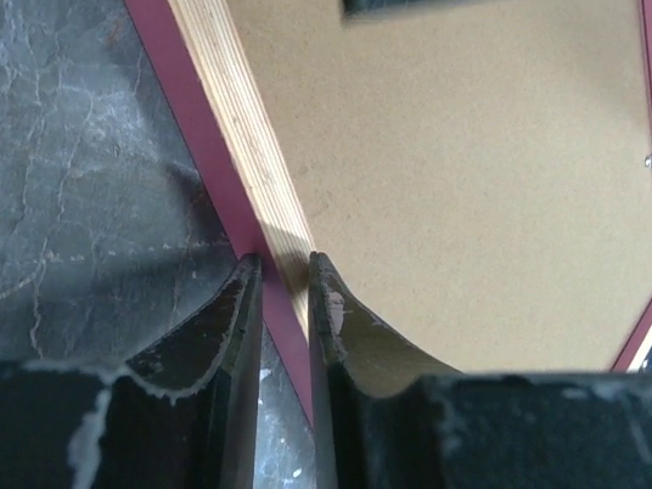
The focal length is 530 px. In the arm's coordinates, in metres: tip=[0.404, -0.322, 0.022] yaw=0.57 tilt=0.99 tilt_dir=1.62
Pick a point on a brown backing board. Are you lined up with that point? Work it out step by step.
Brown backing board: at (470, 117)
Spot straight below the gripper: (283, 264)
Offset right in the image ≈ 0.103 m
Offset up in the image ≈ 0.047 m
Image right, in the arm's axes = (cos(yaw), sin(yaw)) = (cos(0.57), sin(0.57)) = (0.842, 0.540)
Image up, in the arm's axes = (-sin(yaw), cos(yaw)) = (-0.540, 0.842)
Move = offset right × image right + offset up × image up = 0.103 × (0.842, 0.540) + 0.047 × (-0.540, 0.842) = (0.061, 0.095) m
Goal = tip + move = (0.404, -0.322) + (0.061, 0.095) = (0.465, -0.227) m
Length of the move = √(0.061² + 0.095²) = 0.113 m
Lined up (within 0.02 m)? 0.113 ≥ 0.02, so no
